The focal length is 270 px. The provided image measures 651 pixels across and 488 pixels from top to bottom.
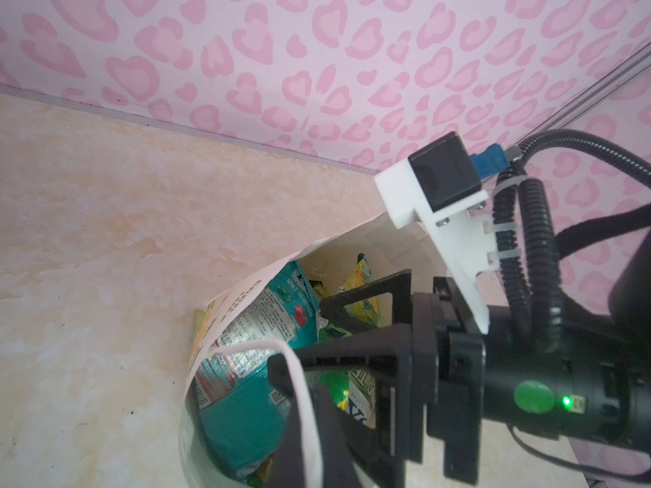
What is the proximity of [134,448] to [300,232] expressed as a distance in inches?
14.34

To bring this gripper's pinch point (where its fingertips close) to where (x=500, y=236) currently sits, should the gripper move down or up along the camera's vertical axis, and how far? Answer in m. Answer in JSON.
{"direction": "up", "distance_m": 0.054}

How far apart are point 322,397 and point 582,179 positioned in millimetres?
882

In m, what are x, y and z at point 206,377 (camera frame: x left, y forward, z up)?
(0.093, 0.208, -0.097)

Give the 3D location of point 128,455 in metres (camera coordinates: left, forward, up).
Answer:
(0.213, 0.282, -0.213)

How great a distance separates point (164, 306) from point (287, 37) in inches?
16.63

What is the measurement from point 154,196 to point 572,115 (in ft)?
3.05

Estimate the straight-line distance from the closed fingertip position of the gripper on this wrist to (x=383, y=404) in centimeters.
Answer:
4.4

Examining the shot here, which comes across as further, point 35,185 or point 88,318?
point 35,185

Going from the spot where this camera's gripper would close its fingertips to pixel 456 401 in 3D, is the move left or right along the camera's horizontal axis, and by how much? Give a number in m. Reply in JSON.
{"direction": "right", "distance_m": 0.061}

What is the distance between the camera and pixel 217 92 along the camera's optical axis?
18.79 inches

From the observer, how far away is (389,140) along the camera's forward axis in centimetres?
66.9

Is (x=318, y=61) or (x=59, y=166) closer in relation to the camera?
(x=59, y=166)

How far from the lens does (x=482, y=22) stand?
0.48m

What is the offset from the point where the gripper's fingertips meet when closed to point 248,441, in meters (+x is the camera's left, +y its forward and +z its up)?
(0.056, 0.123, -0.098)

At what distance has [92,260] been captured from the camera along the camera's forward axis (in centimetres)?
33.8

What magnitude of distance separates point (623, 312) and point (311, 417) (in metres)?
0.14

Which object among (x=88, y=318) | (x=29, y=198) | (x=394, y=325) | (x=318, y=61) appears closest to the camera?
(x=394, y=325)

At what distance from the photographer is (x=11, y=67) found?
1.226 ft

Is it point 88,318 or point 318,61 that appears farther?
point 318,61

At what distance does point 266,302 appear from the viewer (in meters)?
0.23

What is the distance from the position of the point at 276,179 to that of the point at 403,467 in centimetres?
49.8

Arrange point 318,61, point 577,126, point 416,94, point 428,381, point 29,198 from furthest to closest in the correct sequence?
point 577,126
point 416,94
point 318,61
point 29,198
point 428,381

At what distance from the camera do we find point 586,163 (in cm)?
68.5

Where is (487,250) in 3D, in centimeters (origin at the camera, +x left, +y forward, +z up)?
(-8.2, 14.4, -0.3)

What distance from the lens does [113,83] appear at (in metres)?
0.42

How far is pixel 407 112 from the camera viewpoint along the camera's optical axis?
612 millimetres
